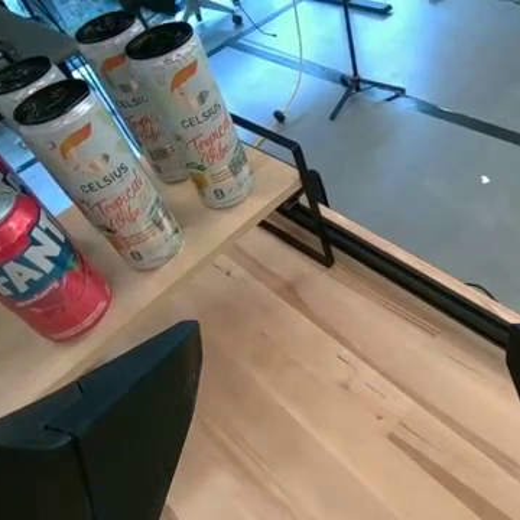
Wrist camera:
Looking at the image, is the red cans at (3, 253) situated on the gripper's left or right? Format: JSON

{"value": "left"}

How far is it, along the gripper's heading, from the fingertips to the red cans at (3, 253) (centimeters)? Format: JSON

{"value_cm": 18.6}

